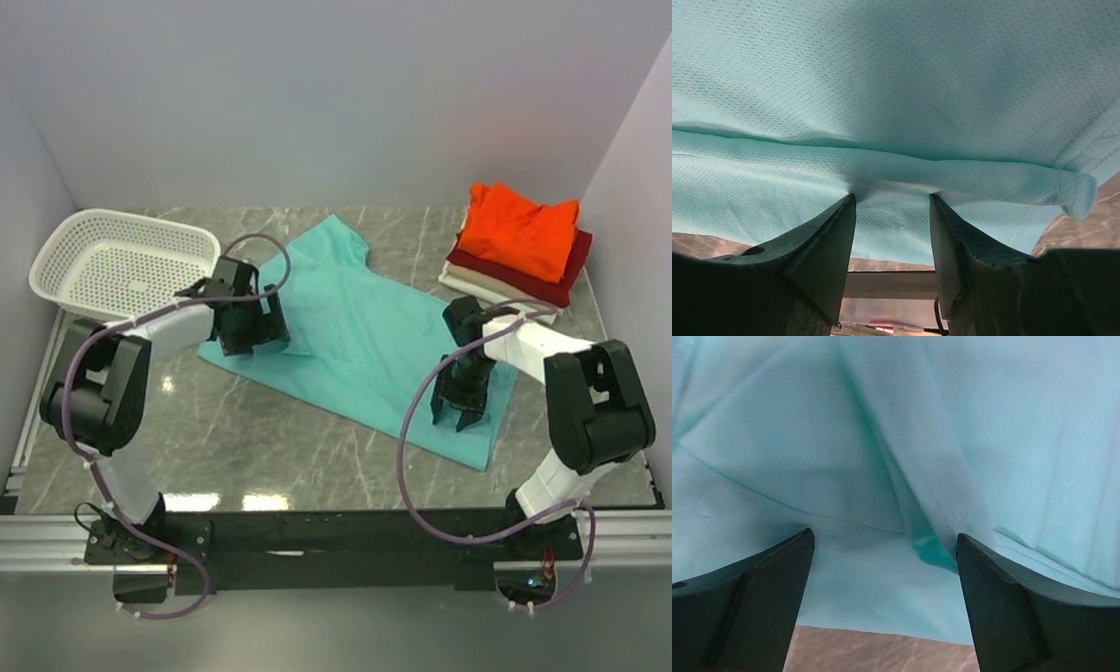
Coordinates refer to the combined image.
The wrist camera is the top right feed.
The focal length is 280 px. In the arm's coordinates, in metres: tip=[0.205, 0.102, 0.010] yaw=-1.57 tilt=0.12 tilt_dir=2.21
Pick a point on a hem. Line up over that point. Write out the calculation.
Hem: pixel (952, 171)
Where the gripper would land: (891, 200)
Offset right in the picture ≈ 0.028 m
Offset up in the picture ≈ 0.032 m
Picture right, in the arm's axes = (cos(yaw), sin(yaw)) = (cos(-1.57), sin(-1.57)) = (0.001, -1.000)
Picture up, in the arm's axes = (-sin(yaw), cos(yaw)) = (1.000, 0.001)
Move = offset right × picture right + offset up × picture up = 0.028 × (0.001, -1.000) + 0.032 × (1.000, 0.001) = (0.032, -0.028) m
New position = tip + move = (0.205, 0.102) + (0.032, -0.028) = (0.237, 0.074) m
Distance to move = √(0.032² + (-0.028)²) = 0.043 m
Already lined up (within 0.02 m)? 0.043 ≥ 0.02, so no
